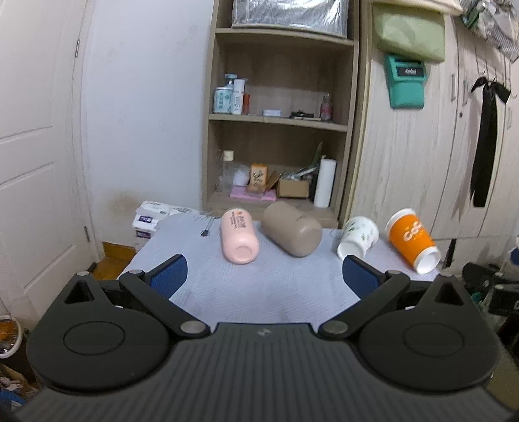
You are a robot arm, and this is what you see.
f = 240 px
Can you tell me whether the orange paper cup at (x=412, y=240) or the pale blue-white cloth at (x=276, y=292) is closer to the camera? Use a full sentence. Of the orange paper cup at (x=412, y=240) and the pale blue-white cloth at (x=276, y=292), the one in front from the camera's view is the pale blue-white cloth.
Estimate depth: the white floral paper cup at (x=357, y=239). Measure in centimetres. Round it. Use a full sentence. From the lens, the white floral paper cup at (x=357, y=239) is about 41 centimetres away.
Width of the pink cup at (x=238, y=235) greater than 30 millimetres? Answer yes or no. Yes
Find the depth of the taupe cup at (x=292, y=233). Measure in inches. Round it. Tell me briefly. The taupe cup at (x=292, y=233) sits 16 inches from the camera.
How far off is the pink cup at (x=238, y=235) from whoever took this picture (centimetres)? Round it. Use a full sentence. From where the picture was taken, the pink cup at (x=238, y=235) is about 39 centimetres away.
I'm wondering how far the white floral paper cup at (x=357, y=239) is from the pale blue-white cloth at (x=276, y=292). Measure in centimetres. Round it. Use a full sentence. The white floral paper cup at (x=357, y=239) lies at a distance from the pale blue-white cloth at (x=276, y=292) of about 18 centimetres.
